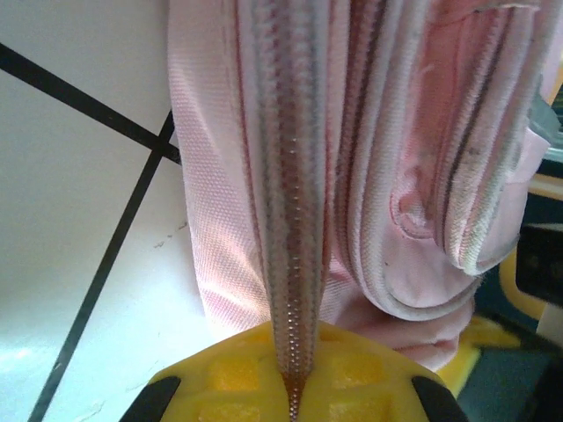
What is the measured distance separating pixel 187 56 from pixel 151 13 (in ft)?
0.054

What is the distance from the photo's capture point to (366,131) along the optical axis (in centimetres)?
9.0

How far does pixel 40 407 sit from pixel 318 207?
0.288 ft

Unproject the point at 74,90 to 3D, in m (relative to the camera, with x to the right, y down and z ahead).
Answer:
(-0.043, -0.025, 0.071)

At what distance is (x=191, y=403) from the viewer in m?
0.065

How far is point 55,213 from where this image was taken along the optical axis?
0.076 meters

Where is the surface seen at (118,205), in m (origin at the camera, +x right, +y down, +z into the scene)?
(-0.041, -0.002, 0.088)

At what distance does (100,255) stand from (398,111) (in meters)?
0.086

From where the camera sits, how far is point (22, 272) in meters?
0.074

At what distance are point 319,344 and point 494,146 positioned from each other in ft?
0.286

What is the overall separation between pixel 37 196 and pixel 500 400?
0.193 meters

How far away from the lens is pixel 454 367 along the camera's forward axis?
0.156m

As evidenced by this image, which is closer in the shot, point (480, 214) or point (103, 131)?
point (103, 131)

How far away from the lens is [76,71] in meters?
0.070

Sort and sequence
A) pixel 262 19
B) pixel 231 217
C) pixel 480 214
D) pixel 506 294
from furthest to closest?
pixel 506 294
pixel 480 214
pixel 231 217
pixel 262 19

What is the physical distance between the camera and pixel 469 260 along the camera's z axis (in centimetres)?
13.1

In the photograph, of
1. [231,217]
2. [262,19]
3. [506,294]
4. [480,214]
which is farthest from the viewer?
[506,294]

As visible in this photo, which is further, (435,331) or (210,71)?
(435,331)

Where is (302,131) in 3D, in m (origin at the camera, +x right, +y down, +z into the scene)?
(0.004, -0.015, 0.065)

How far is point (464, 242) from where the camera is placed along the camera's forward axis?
0.126 m

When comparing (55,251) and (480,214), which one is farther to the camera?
(480,214)

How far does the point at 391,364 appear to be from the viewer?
73mm

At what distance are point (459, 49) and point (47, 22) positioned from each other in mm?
109
